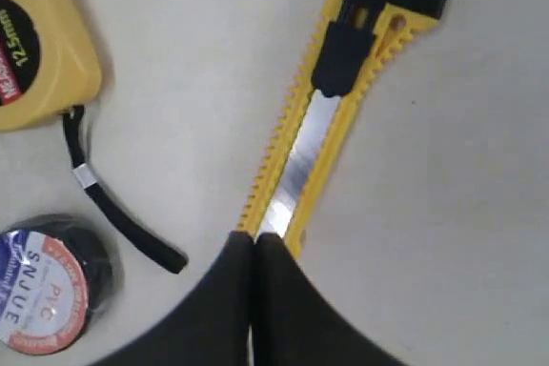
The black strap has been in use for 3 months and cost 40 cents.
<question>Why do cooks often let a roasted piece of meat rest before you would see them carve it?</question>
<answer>Resting helps the meat keep its juices when it is cut.</answer>
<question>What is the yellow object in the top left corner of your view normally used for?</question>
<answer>It is used for measuring lengths.</answer>
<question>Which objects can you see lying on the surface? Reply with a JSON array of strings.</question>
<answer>["tape measure with a black wrist strap", "yellow utility knife", "roll of black PVC tape"]</answer>
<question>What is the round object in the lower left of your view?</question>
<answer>It is a roll of black PVC tape with a printed label.</answer>
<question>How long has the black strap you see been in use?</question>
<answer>3 months</answer>
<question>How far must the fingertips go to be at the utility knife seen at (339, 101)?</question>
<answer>approximately 0.077 meters</answer>
